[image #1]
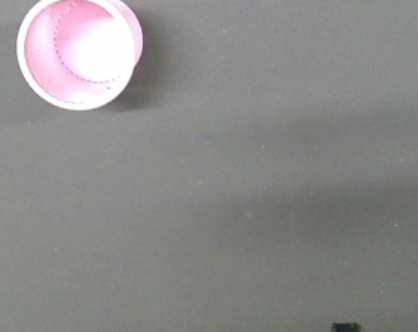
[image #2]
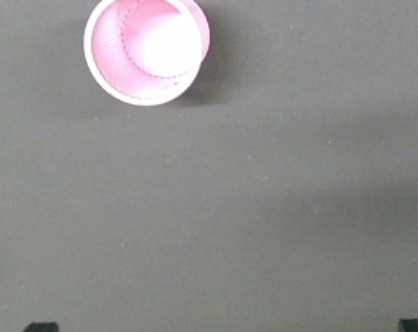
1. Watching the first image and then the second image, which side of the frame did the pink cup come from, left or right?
left
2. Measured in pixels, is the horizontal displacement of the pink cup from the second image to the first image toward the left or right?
left
